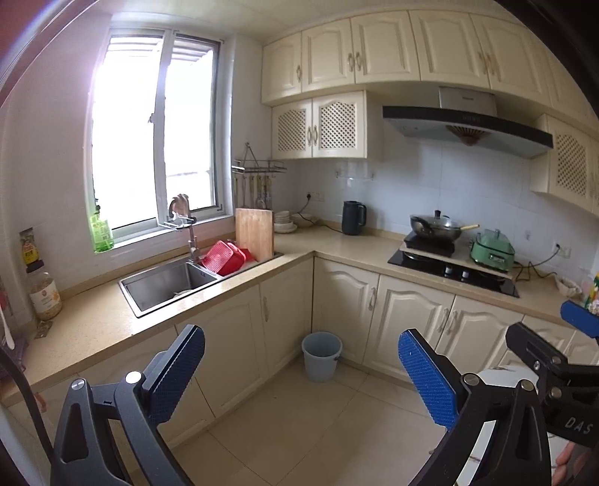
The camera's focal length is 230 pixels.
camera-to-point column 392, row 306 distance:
120 centimetres.
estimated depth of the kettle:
160 centimetres.
